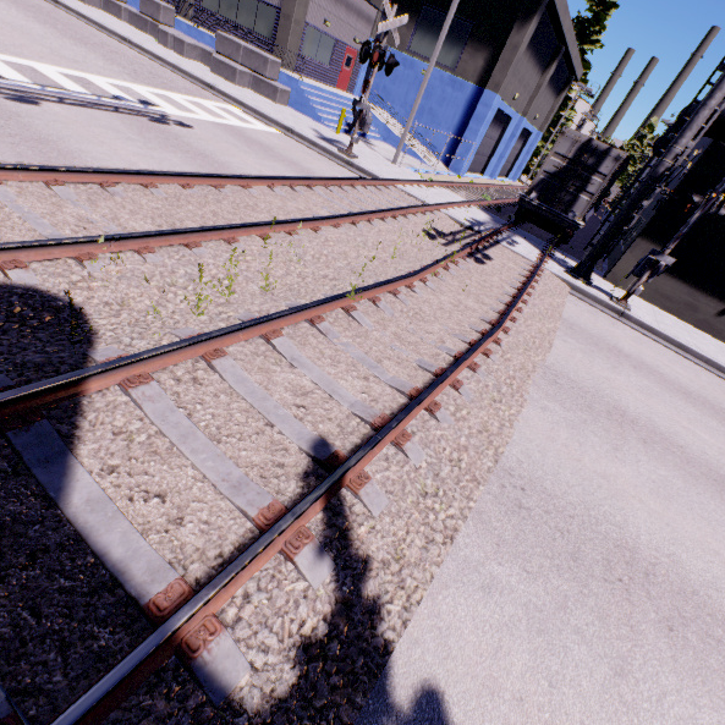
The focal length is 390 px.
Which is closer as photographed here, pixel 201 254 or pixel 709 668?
pixel 709 668

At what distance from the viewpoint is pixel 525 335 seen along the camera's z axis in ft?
28.1

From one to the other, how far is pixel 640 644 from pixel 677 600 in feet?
3.44

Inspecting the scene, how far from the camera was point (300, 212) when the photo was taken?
9.31 meters

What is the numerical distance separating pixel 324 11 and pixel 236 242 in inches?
979

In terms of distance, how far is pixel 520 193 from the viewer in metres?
16.2

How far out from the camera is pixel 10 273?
4122mm

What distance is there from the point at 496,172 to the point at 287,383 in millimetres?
37552

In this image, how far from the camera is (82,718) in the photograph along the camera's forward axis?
1.80 metres

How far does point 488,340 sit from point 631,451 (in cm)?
298

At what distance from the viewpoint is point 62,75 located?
11.5 m

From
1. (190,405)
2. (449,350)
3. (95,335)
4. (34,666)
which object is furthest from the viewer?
(449,350)

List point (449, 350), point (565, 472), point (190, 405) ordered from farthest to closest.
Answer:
point (449, 350) > point (565, 472) > point (190, 405)

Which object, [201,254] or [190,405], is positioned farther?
[201,254]

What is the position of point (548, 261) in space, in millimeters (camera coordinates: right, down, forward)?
(7173, -3897, 15074)

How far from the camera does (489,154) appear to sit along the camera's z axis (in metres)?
33.1

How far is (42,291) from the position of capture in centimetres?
419

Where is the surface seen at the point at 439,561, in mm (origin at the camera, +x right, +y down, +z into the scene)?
(705, 1822, 3551)

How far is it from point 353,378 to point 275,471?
185 cm

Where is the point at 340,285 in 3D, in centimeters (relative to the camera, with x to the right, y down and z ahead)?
(-39, -139, 712)

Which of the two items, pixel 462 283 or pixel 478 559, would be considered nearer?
pixel 478 559

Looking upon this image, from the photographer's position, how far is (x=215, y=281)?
5702mm

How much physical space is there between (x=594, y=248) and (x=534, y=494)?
12.6 metres
